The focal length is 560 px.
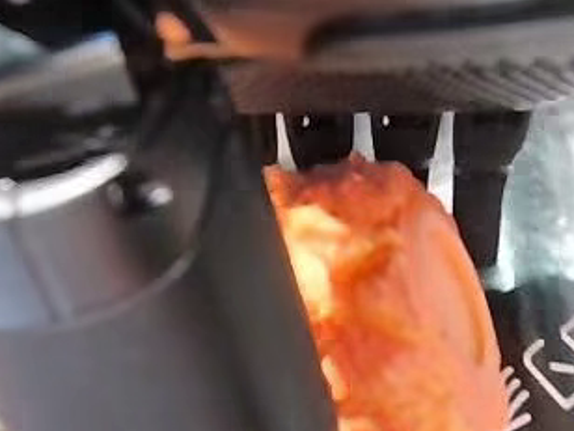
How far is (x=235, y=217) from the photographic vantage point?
0.060 meters

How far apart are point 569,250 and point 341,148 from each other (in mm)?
91

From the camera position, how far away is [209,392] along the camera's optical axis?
0.197ft

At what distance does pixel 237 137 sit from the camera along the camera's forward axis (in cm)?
6.4

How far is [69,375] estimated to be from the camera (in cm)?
5.7

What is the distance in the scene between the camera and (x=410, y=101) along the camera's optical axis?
0.079m

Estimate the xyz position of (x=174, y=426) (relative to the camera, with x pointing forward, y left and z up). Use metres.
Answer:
(0.061, 0.012, -0.023)

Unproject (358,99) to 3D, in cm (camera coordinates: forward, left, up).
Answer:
(7.7, -1.0, 1.5)

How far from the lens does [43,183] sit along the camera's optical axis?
52 millimetres

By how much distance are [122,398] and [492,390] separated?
8.5cm

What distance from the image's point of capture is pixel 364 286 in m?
0.105

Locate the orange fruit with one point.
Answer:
[381,333]

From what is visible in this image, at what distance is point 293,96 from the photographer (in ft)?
0.247

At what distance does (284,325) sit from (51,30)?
3.8 centimetres

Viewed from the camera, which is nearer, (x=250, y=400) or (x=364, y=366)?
(x=250, y=400)

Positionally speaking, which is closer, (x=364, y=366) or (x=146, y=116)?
(x=146, y=116)

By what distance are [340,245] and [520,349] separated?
0.090m

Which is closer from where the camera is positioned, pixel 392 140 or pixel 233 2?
pixel 233 2
